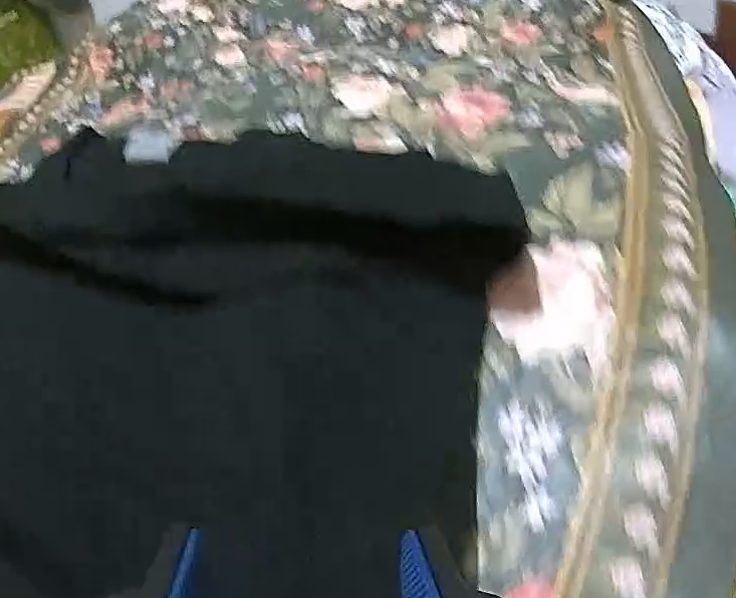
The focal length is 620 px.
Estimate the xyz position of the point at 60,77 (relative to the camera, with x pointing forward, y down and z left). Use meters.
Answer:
(0.701, -0.304, 0.386)

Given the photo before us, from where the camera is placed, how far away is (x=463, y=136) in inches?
12.81

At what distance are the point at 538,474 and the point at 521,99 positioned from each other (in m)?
0.234

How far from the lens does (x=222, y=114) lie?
0.365 metres

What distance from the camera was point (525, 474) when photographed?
0.199m

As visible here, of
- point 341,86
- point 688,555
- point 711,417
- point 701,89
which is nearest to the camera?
point 688,555

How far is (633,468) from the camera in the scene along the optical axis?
188mm

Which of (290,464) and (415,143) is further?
(415,143)

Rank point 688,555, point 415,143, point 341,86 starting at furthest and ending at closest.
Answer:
point 341,86, point 415,143, point 688,555

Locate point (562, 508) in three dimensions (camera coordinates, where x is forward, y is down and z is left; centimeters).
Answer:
(18.8, 6.6, -6.5)

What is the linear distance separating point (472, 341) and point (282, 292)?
0.073 m

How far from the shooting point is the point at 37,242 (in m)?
0.262

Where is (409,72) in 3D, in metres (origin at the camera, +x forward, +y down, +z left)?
(0.389, -0.149, -0.029)

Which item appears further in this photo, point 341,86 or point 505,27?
point 505,27

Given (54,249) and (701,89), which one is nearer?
(54,249)

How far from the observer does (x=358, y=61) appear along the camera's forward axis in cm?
40.8

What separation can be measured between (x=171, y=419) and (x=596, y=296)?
162mm

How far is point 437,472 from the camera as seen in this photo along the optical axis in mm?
189

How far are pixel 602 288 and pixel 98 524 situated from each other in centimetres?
19.6

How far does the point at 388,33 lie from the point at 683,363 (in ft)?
1.729

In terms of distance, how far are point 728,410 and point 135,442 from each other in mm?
201

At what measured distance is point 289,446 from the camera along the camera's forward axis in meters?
0.183

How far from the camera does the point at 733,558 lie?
161 millimetres
